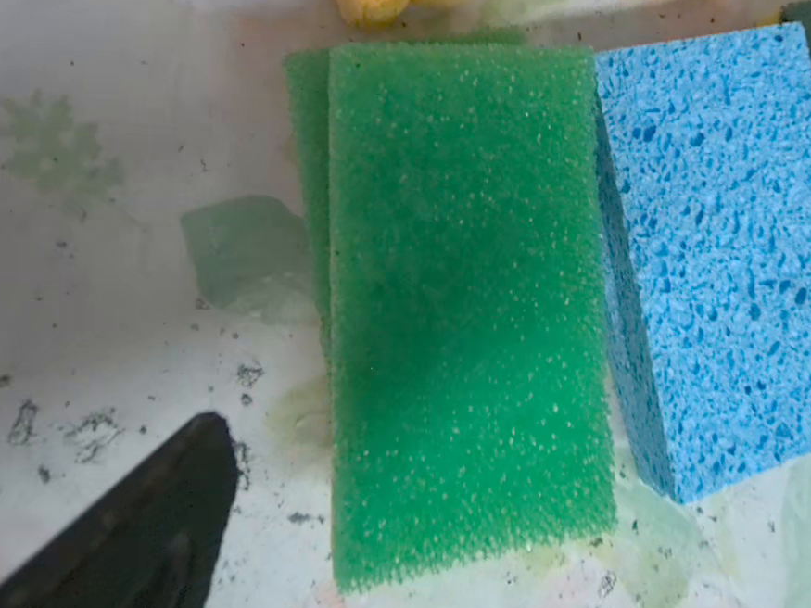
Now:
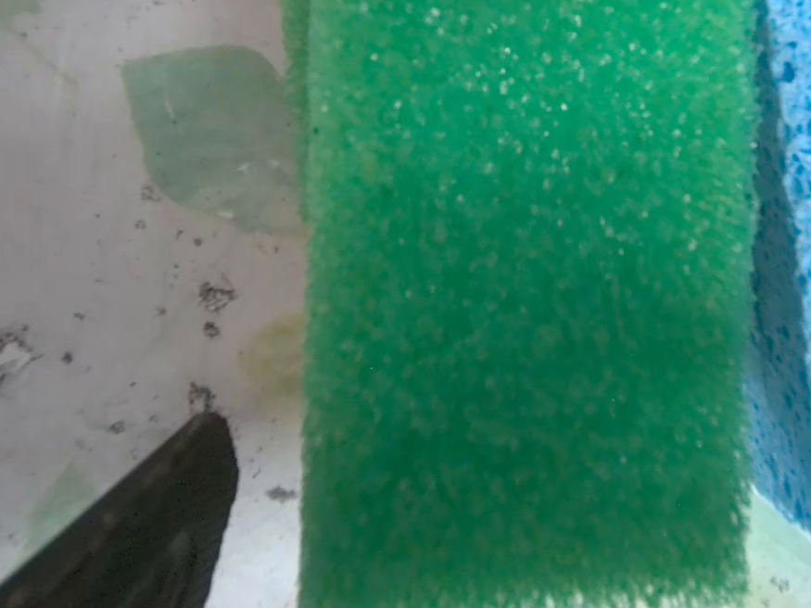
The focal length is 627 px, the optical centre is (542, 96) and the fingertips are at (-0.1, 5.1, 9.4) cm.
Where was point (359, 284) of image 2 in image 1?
[365, 344]
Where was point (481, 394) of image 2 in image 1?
[443, 407]
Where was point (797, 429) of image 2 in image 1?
[653, 422]
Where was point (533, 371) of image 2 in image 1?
[474, 390]
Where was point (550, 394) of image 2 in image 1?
[485, 404]
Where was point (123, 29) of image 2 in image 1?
[181, 190]
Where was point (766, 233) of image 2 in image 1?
[624, 290]
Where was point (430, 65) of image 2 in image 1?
[403, 207]
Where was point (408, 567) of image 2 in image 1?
[403, 522]
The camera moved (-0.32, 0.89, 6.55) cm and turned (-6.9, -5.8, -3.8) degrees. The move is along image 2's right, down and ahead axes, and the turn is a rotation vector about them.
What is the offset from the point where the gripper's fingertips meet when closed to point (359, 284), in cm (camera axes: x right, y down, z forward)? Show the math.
In image 1: (365, 344)
Lens distortion: small
Without the rotation = (365, 344) rotated by (6.9, 5.8, 3.8) degrees = (425, 246)
Parallax in x = 425 − 359 = 66 px
Pixels from centre = 425 − 542 = -117 px
Depth = (focal length × move right − pixels from centre × move ahead) / parallax = (627 × (-0.32) − (-117) × 6.55) / 66 = (-200.64 − (-766.35)) / 66 = 565.71 / 66 = 8.6 cm
Right of the camera ≈ -2.5 cm
Down from the camera ≈ 2.4 cm
Offset = (right, down, depth) − fingertips = (-2.5, 2.4, 8.6) − (-0.1, 5.1, 9.4) = (-2.4, -2.7, -0.8) cm
Is that point where the fingertips would close? no
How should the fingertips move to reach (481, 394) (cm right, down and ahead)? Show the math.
In image 1: (443, 407)
Lens distortion: small, but non-square pixels can throw off triangulation
Estimated depth ≈ 8.9 cm
Right of the camera ≈ -0.9 cm
Down from the camera ≈ 4.0 cm
Offset = (right, down, depth) − fingertips = (-0.9, 4.0, 8.9) − (-0.1, 5.1, 9.4) = (-0.8, -1.1, -0.5) cm
Is that point where the fingertips would close? maybe
